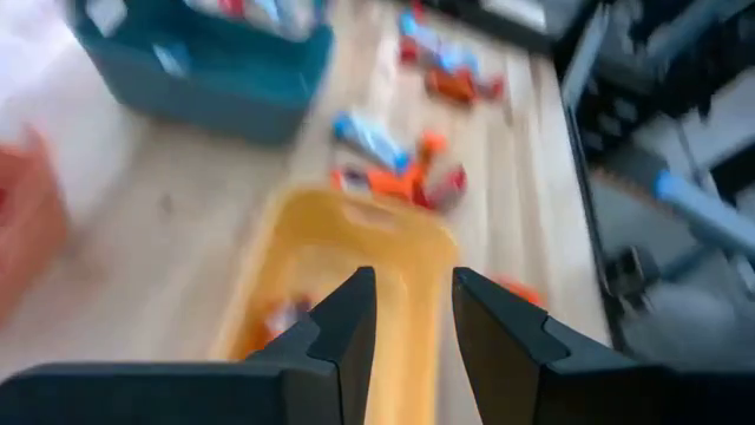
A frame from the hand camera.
Input: Does moving the teal-blue basket at 242,95 to the image centre require increasing its x-coordinate?
Output: yes
Input: Relative to the teal-blue basket at 242,95, is steering to the right a move away from or toward it?
Output: away from
